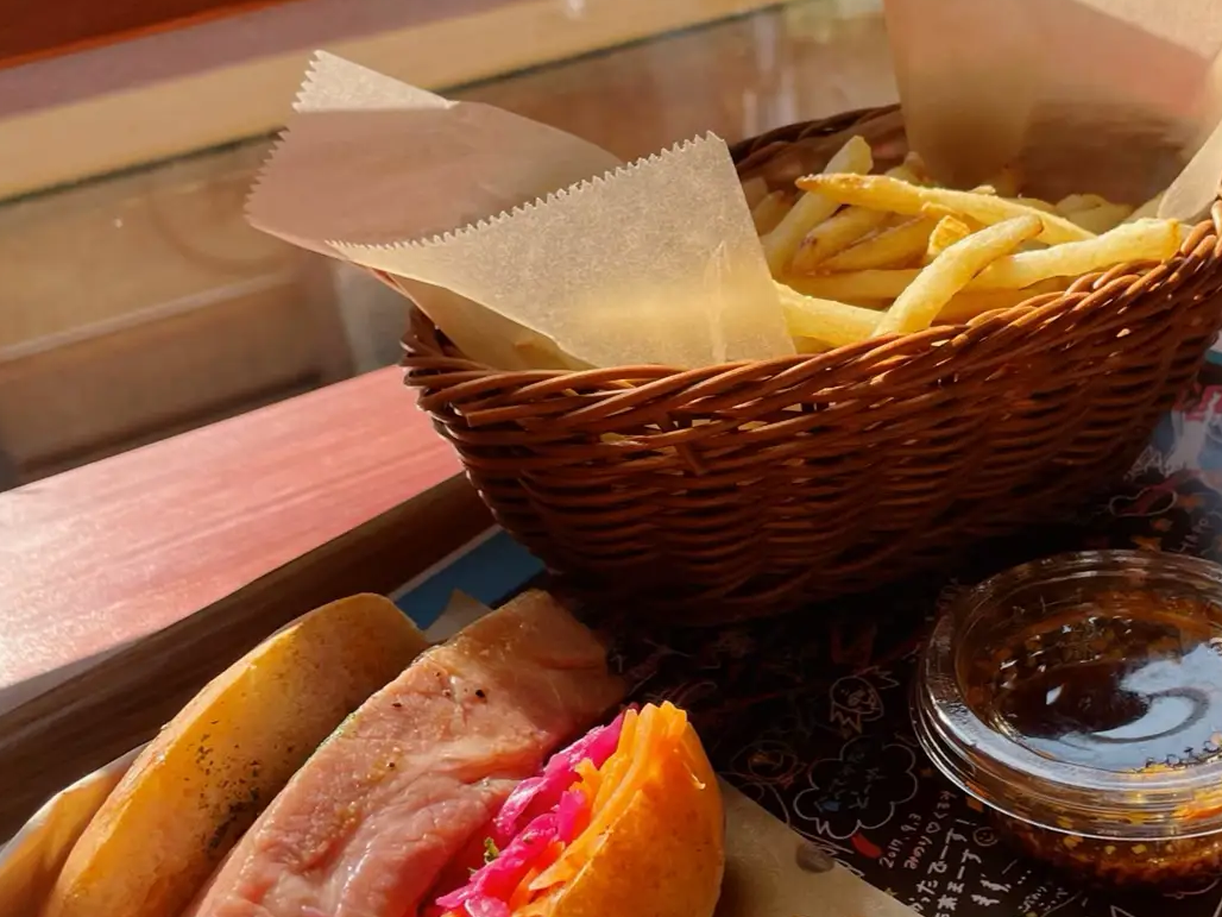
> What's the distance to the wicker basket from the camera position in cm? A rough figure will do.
48 cm.
